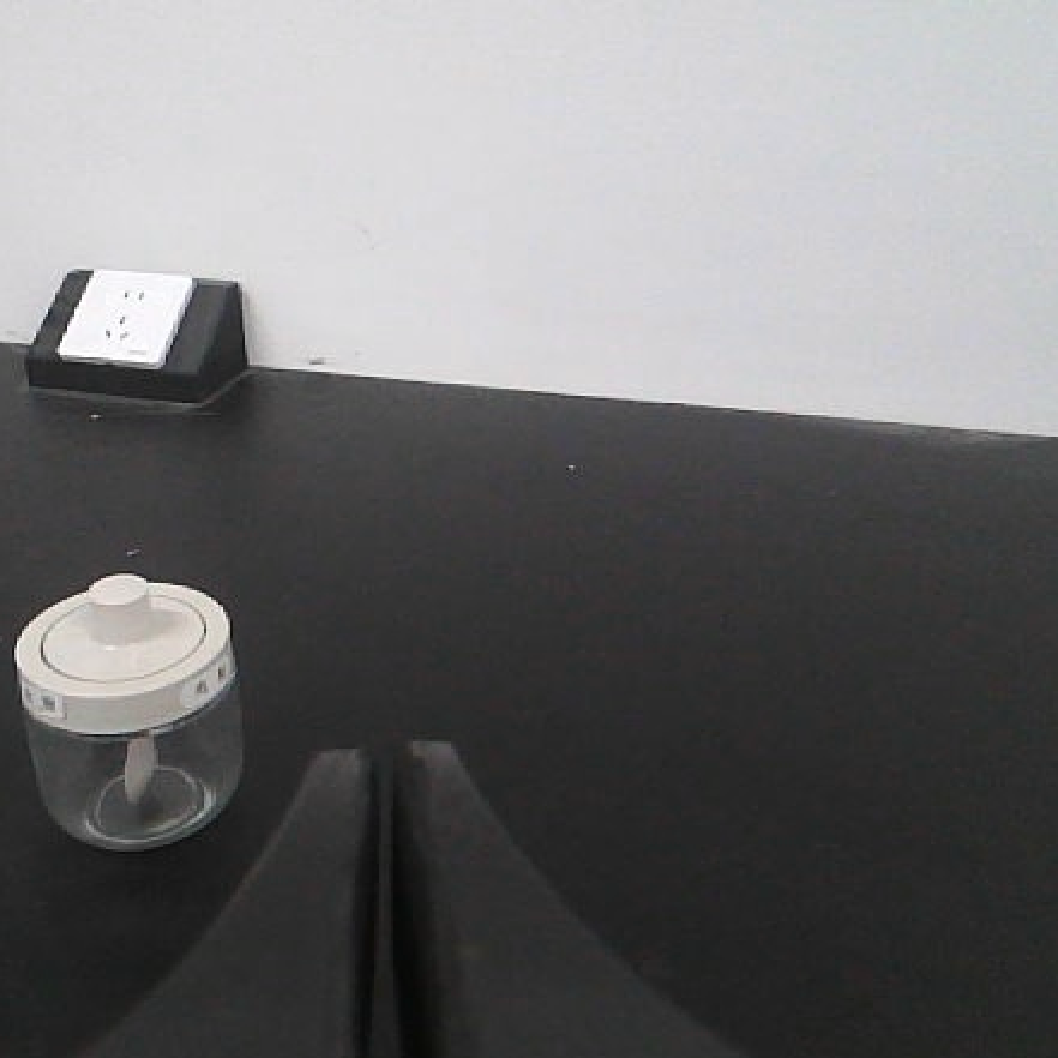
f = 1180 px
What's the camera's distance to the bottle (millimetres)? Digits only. 436
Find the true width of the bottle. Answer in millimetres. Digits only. 77
